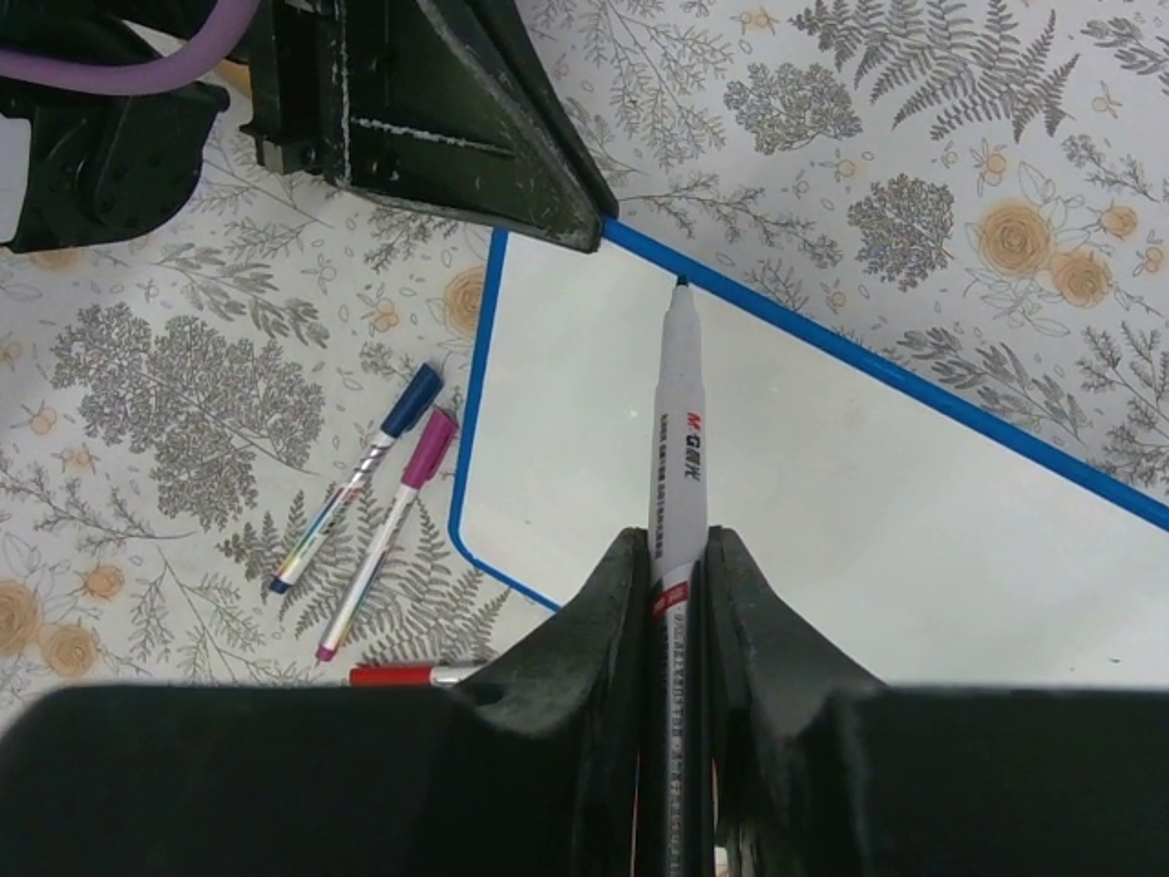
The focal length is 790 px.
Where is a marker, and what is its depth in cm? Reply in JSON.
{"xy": [424, 384], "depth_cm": 41.2}
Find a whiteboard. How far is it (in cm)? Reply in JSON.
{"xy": [978, 576], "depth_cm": 28.3}
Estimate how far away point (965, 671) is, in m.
0.32
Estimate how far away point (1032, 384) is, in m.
0.42
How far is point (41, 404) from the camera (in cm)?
42.4
